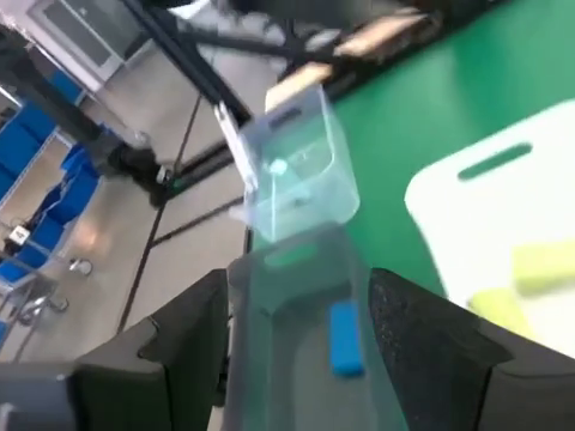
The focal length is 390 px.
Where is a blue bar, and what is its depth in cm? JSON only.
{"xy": [345, 338], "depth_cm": 34.8}
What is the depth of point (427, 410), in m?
0.076
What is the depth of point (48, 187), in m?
3.393
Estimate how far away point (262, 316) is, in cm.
41.7
